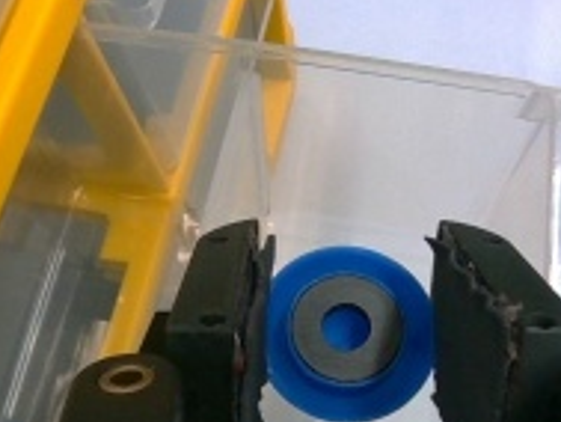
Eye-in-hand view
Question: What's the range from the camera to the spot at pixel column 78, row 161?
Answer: around 0.210 m

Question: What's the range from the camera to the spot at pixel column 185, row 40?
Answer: around 0.152 m

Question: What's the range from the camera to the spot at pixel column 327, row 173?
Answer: around 0.194 m

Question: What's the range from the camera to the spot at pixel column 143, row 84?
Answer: around 0.172 m

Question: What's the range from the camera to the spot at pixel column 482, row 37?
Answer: around 0.389 m

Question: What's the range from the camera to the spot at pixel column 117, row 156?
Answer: around 0.203 m

